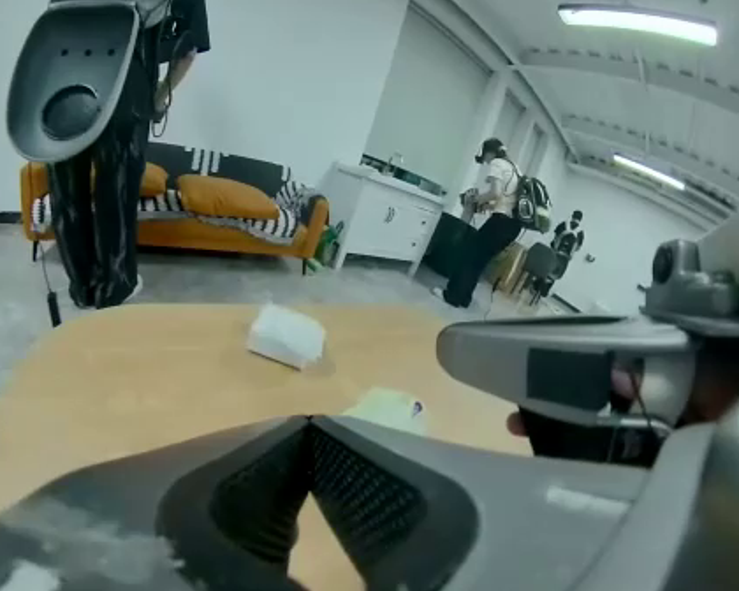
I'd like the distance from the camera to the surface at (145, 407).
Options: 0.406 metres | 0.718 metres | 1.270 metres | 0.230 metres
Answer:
0.230 metres
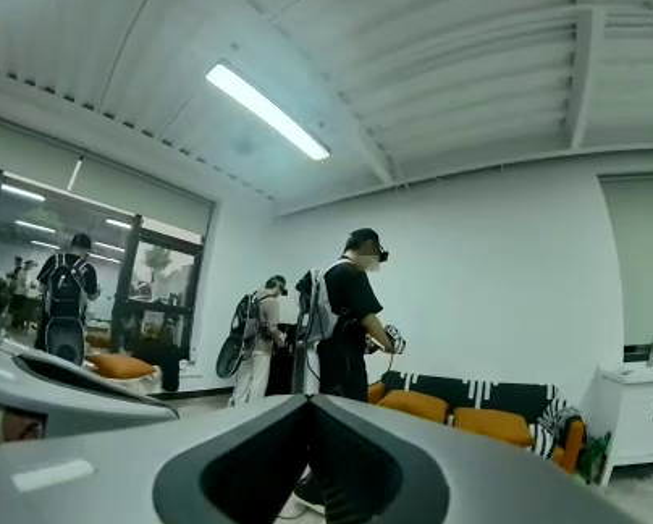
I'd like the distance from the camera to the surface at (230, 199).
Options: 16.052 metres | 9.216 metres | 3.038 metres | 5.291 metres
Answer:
3.038 metres
